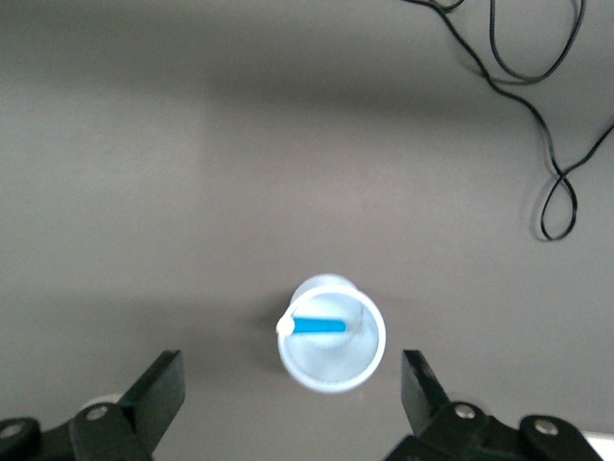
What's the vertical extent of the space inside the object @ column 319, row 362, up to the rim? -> around 9.0 cm
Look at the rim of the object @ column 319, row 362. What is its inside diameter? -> around 8.2 cm
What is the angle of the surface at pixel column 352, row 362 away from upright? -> around 1 degree
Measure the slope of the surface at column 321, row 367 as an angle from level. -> around 89 degrees
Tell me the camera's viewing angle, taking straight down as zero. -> around 1 degree
